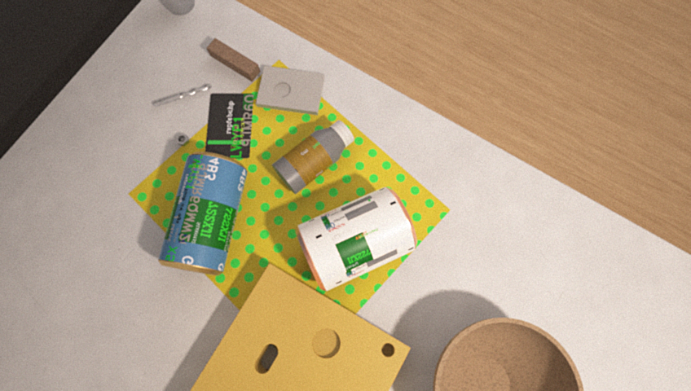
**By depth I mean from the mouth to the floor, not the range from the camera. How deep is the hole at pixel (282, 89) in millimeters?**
Approx. 3 mm.

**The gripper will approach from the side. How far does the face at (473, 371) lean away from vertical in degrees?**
Approx. 90 deg.

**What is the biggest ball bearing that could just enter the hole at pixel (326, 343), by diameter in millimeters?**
Approx. 29 mm.

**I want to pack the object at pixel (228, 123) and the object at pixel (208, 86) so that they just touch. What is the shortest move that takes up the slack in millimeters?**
Approx. 7 mm.

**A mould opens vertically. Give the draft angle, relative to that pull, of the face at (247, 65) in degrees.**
Approx. 90 deg.

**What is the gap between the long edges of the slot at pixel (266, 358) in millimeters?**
Approx. 16 mm.

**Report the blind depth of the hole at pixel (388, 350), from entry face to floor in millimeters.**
Approx. 16 mm.

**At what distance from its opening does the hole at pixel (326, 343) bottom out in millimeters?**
Approx. 7 mm.

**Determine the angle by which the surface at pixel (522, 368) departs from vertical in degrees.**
Approx. 46 deg.

